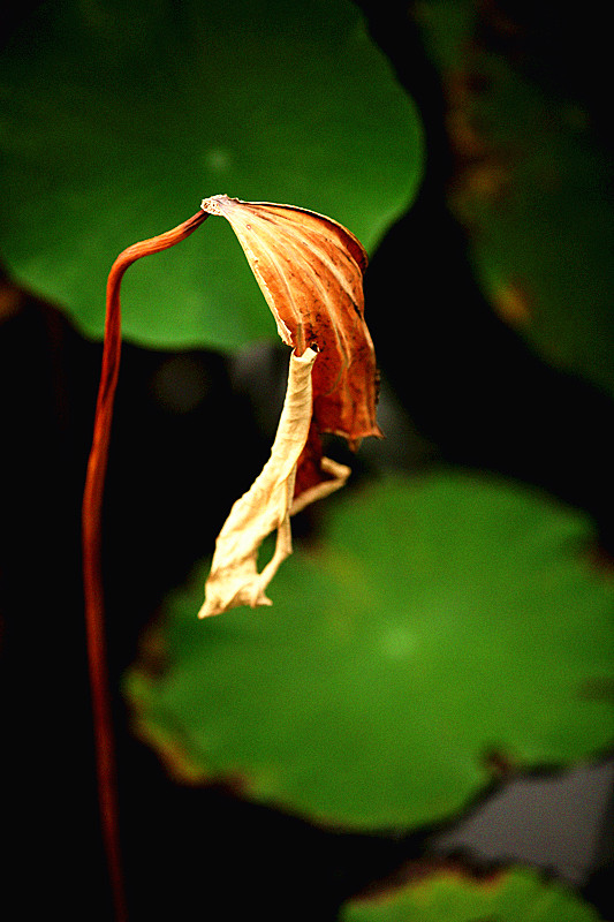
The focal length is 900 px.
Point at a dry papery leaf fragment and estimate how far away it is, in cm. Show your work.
Pixel: (316, 382)
Edge pixels: (267, 603), (319, 216)
Apparent span = sqrt((319 - 267)^2 + (603 - 216)^2) = 390 px
Actual span ≈ 17.0 cm
Depth = focal length * actual span / apparent span = 900 * 17.0 / 390 = 39.2 cm
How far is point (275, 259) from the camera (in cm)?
37.9
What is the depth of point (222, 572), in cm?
39.1
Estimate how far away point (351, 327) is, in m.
0.411
